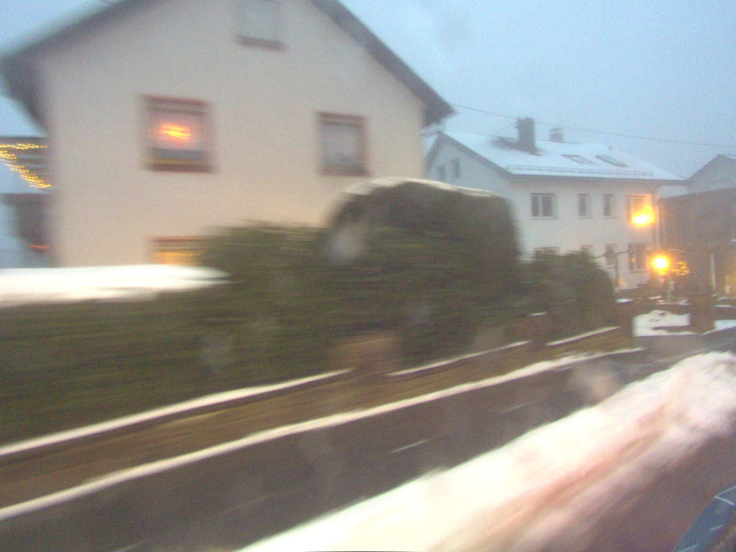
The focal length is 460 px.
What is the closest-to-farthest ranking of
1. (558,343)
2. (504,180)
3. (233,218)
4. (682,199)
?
(558,343), (233,218), (504,180), (682,199)

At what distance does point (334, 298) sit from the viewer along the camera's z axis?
14.6 ft

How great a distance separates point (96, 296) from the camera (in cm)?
319

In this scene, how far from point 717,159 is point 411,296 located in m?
40.4

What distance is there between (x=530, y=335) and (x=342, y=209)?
328 cm

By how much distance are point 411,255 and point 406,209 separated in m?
0.63

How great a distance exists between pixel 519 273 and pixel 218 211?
6.01 m

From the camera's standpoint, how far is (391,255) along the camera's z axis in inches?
195

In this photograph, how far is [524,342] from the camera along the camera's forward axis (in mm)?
6534

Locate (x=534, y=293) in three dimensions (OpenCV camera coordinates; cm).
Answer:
(256, 26, 705)

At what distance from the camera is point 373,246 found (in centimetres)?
484

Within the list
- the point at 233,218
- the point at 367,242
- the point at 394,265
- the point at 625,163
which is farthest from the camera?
the point at 625,163

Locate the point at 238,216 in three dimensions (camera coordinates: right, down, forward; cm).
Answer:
(-271, -119, 956)

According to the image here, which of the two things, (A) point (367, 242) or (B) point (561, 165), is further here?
(B) point (561, 165)

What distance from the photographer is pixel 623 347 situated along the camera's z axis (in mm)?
8699

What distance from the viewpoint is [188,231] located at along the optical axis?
9.14m

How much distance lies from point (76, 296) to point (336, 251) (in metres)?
2.29

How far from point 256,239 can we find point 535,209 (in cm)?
2166

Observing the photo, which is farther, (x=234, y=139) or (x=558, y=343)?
(x=558, y=343)

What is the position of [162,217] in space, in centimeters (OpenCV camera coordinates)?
(-405, -111, 895)

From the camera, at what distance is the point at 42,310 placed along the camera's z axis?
9.69 feet

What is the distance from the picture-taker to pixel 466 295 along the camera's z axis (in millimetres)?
5708

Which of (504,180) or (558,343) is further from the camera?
(504,180)
